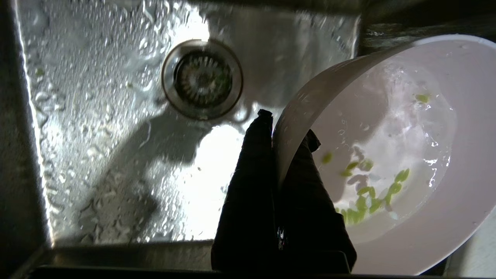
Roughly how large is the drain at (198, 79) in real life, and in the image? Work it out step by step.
Real span ≈ 12.2 cm
Opposite edges: (162, 76), (241, 83)
Apparent span = √((241 − 162)² + (83 − 76)²) = 79 px
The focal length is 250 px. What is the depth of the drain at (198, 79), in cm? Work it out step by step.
Distance = focal length × real span ÷ apparent span = 250 × 12.2 ÷ 79 = 38.6 cm
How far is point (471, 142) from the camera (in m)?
0.161
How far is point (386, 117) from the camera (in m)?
0.167
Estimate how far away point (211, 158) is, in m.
0.421
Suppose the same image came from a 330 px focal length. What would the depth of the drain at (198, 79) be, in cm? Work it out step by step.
Distance = focal length × real span ÷ apparent span = 330 × 12.2 ÷ 79 = 51.0 cm
